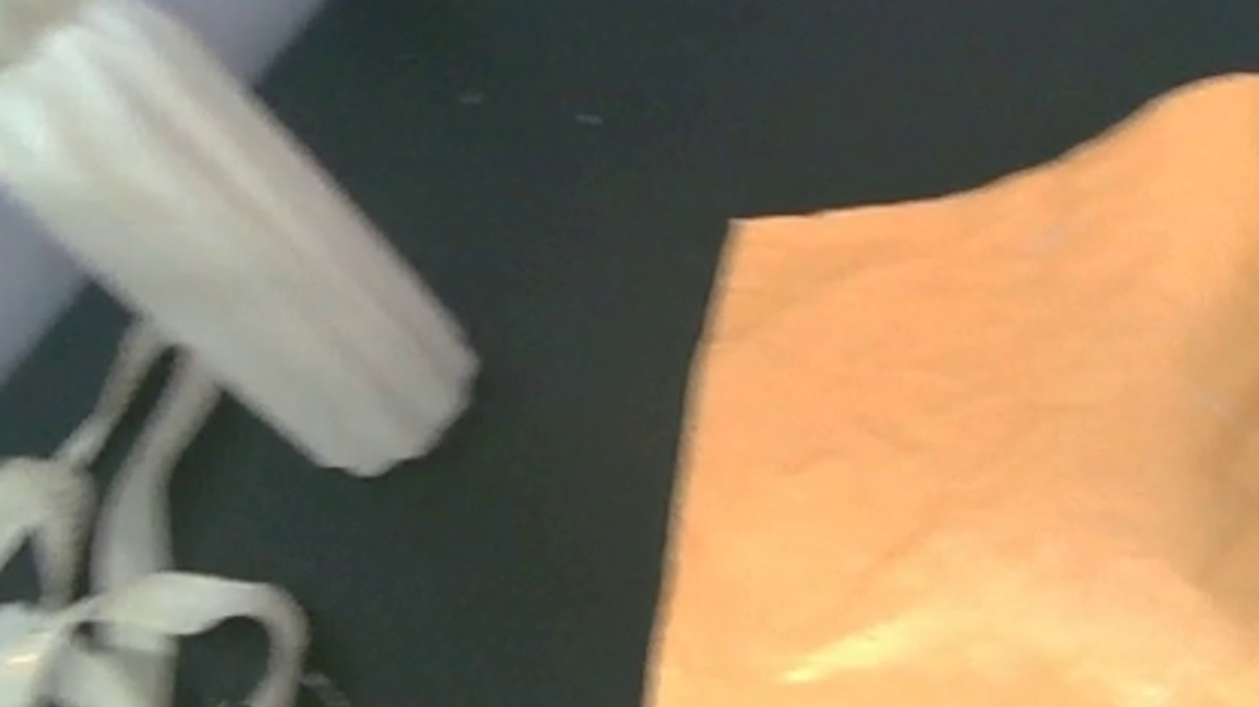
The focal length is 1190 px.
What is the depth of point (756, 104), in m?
0.56
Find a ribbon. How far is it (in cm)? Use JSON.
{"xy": [95, 656], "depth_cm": 48.4}
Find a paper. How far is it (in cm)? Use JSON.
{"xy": [1099, 468], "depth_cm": 37.6}
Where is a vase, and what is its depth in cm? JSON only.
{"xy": [80, 98], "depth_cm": 35.7}
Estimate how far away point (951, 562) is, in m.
0.39
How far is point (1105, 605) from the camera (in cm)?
36.0
